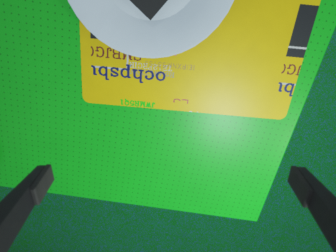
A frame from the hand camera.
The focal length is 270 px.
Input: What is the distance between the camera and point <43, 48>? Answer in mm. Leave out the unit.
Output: 394
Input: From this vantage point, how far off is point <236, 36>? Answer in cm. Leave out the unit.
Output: 38.5
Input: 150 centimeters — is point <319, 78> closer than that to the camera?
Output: Yep.
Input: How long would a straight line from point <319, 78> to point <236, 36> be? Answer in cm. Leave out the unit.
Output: 80.4
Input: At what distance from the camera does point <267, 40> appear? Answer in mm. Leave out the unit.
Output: 387
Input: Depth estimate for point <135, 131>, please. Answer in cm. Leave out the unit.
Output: 45.3
